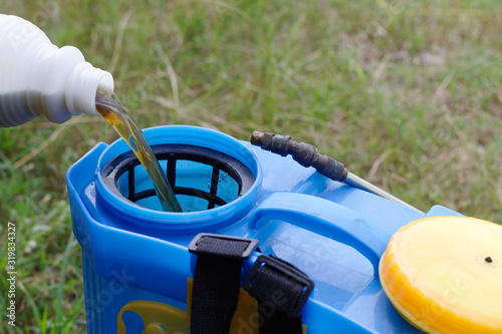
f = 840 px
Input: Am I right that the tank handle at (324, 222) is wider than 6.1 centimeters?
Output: no
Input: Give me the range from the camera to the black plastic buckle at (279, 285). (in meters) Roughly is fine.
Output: Roughly 0.58 meters from the viewpoint.
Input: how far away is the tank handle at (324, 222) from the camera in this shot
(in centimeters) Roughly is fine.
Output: 62 centimeters from the camera.
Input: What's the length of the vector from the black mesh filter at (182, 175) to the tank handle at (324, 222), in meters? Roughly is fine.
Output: It comes to 0.17 meters.
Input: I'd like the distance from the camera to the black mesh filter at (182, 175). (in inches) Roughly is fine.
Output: I'd say 29 inches.
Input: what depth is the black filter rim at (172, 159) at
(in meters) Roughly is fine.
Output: It's roughly 0.72 meters from the lens.
